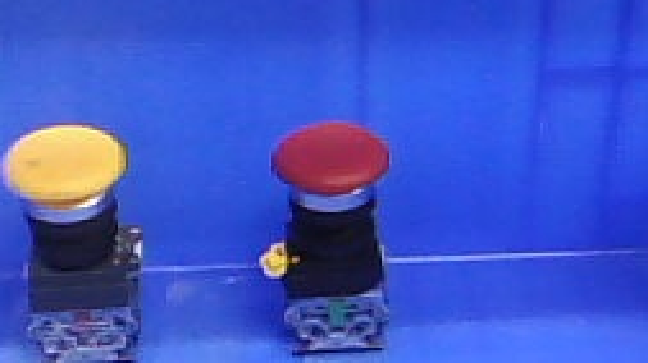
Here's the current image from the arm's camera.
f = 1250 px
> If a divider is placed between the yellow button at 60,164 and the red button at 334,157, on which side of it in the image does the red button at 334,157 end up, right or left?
right
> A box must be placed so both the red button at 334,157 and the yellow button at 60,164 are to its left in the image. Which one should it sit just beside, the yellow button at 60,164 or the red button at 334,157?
the red button
